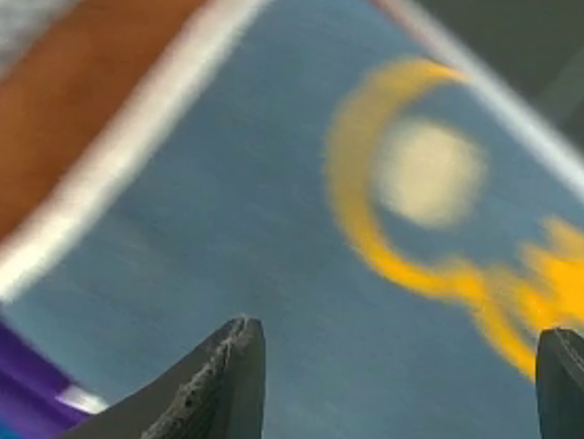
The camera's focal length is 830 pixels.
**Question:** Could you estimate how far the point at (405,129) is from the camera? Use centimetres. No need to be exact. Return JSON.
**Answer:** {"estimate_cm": 23}

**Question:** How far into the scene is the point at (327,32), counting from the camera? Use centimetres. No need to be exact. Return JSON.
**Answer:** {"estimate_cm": 24}

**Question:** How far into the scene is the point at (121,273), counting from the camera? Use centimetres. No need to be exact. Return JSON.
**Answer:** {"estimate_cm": 24}

